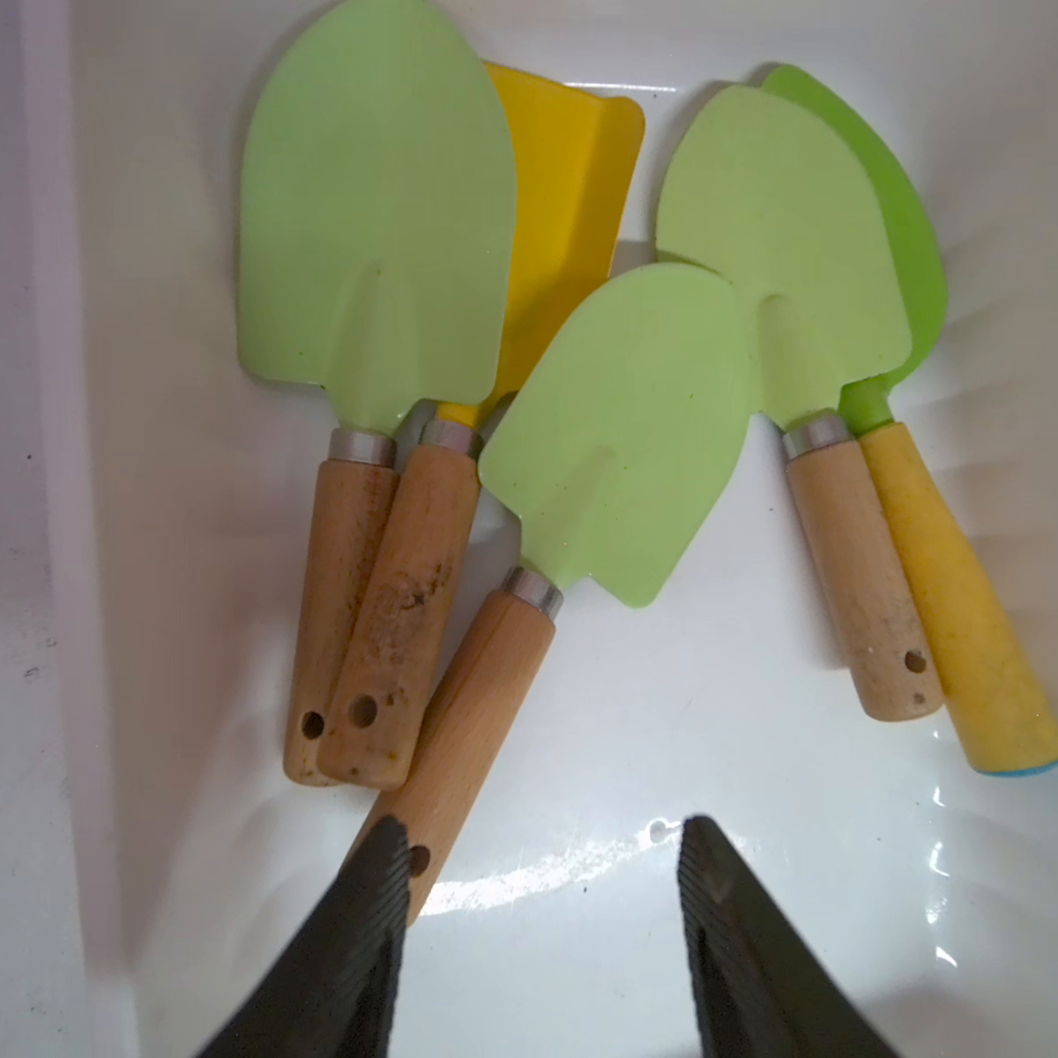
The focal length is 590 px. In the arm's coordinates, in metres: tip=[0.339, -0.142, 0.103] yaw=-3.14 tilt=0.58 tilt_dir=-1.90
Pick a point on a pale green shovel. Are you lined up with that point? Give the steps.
Pale green shovel: pixel (616, 420)
Spot straight below the gripper: (494, 746)
Gap right in the image ≈ 0.038 m
Gap up in the image ≈ 0.085 m
Image right, in the arm's axes = (cos(yaw), sin(yaw)) = (cos(-3.14), sin(-3.14)) = (-1.000, -0.002)
Image up, in the arm's axes = (-sin(yaw), cos(yaw)) = (0.002, -1.000)
Move = gap right · image right + gap up · image up = 0.038 · (-1.000, -0.002) + 0.085 · (0.002, -1.000) = (-0.038, -0.085) m
Goal = tip + move = (0.339, -0.142) + (-0.038, -0.085) = (0.301, -0.227) m
Distance to move = √((-0.038)² + (-0.085)²) = 0.093 m
Lined up (within 0.02 m)? 0.093 ≥ 0.02, so no
